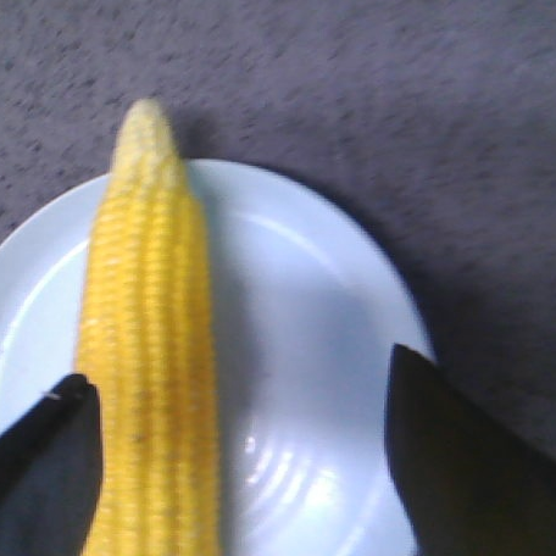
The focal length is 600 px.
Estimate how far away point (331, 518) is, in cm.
20.2
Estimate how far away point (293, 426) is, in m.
0.210
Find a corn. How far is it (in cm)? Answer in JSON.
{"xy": [145, 324], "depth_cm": 17.7}
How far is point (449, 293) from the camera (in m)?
0.209
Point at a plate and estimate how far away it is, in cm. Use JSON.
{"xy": [313, 305], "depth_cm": 21.1}
